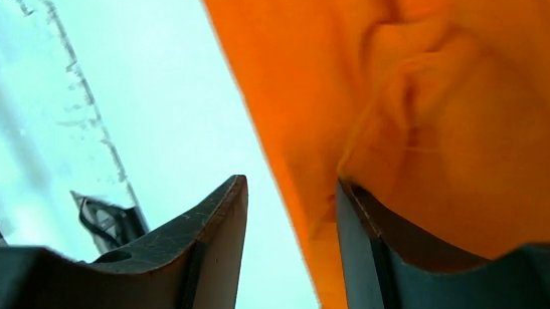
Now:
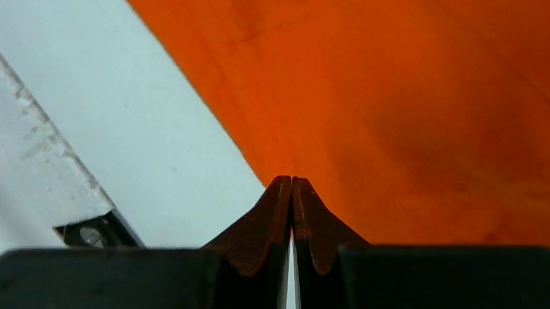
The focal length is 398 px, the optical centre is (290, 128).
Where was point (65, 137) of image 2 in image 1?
[107, 127]
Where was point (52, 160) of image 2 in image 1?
[87, 139]
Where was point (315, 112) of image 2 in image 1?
hidden
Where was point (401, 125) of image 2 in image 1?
hidden
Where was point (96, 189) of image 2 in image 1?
[123, 183]
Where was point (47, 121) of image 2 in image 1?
[92, 104]
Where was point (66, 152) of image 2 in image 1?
[104, 140]
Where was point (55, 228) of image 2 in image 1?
[72, 194]
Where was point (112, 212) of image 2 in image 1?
[134, 209]
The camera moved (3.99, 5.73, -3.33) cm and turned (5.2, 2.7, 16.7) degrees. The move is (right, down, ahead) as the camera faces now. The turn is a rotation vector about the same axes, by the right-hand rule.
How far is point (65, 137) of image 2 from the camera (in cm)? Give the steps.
In image 1: (107, 127)
Lens distortion: small
Corrected for the turn = (107, 127) rotated by (-5.2, -2.7, -16.7) degrees = (95, 220)
Shift in y = 220 - 137 = 83 px
Pixels from centre = 220 - 128 = 92 px
Depth = (focal length * move down - pixels from centre * move ahead) / shift = (398 * 5.73 - 92 * (-3.33)) / 83 = (2280.54 - (-306.36)) / 83 = 2586.9 / 83 = 31.2 cm
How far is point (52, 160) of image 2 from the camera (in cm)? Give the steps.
In image 1: (87, 139)
Lens distortion: small
Corrected for the turn = (87, 139) rotated by (-5.2, -2.7, -16.7) degrees = (78, 239)
Shift in y = 239 - 160 = 79 px
Pixels from centre = 239 - 128 = 111 px
Depth = (focal length * move down - pixels from centre * move ahead) / shift = (398 * 5.73 - 111 * (-3.33)) / 79 = (2280.54 - (-369.63)) / 79 = 2650.17 / 79 = 33.5 cm
